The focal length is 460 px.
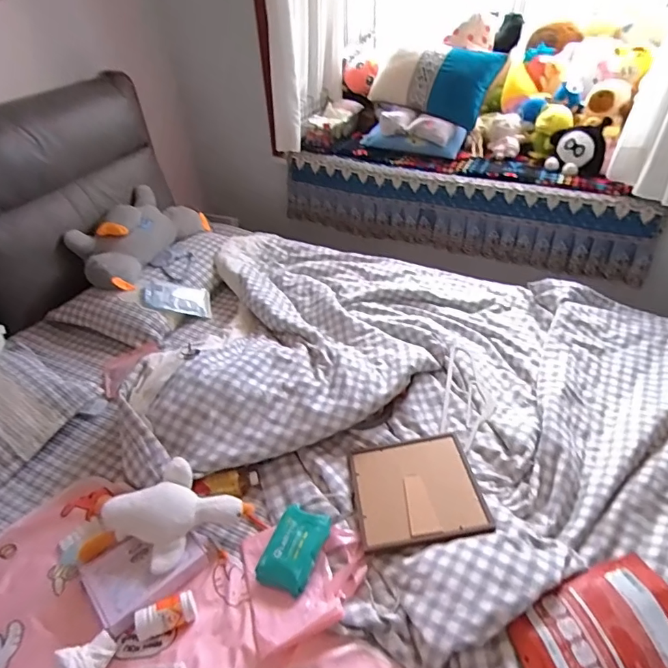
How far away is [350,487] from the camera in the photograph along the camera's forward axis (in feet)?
3.555

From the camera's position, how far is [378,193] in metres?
2.065

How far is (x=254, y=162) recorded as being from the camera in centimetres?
237.3

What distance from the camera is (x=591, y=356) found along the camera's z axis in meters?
1.393

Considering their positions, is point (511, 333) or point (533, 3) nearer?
point (511, 333)

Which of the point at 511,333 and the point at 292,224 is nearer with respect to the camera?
the point at 511,333

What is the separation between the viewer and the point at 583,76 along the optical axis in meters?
2.003

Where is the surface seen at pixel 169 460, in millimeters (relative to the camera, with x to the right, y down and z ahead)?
(-391, 300, 1099)

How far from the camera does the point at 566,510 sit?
101.9cm

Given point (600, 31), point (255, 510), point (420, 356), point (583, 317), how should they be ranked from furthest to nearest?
point (600, 31), point (583, 317), point (420, 356), point (255, 510)

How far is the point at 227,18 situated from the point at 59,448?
1801 mm

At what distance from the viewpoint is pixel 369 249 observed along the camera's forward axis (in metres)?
2.273

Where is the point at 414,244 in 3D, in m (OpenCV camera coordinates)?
(0.371, -0.415, 2.142)

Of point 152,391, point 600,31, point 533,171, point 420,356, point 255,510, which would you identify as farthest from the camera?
point 600,31

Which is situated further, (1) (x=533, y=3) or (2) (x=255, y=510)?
(1) (x=533, y=3)

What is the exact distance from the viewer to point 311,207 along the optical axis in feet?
7.576

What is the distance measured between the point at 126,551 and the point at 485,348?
3.634 ft

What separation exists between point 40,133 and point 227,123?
0.844 m

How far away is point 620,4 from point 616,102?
60.8 cm

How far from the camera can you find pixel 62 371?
1356 mm

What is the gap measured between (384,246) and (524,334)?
3.019ft

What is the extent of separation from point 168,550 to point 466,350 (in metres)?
0.971

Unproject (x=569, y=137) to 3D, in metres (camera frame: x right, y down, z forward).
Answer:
(0.923, -0.768, 1.814)
